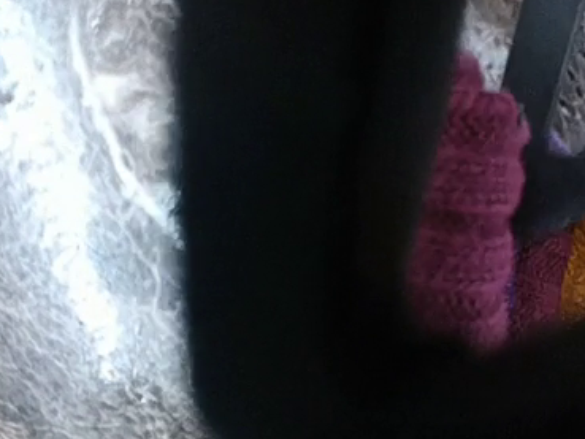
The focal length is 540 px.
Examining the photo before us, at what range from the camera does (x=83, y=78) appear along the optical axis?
89 mm

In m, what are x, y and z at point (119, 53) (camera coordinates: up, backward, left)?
(0.029, -0.089, 0.030)

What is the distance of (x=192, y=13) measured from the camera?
0.09 metres

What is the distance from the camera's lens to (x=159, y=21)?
0.09 m

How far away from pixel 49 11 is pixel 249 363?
72 millimetres

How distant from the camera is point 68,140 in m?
0.09

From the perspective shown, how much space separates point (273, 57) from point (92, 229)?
42 millimetres

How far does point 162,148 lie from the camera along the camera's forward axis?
0.09 metres

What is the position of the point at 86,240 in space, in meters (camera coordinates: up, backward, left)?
(-0.003, -0.089, 0.036)

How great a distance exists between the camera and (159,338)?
0.09 metres

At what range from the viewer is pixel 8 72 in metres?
0.09

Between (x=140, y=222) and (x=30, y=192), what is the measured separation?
0.82 inches

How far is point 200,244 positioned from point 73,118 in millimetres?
32

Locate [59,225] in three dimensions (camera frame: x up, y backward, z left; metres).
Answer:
(0.000, -0.089, 0.040)

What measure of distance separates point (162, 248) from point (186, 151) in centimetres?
1.7

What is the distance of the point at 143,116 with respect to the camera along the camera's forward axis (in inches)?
3.54

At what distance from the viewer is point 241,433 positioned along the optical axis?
0.09 m
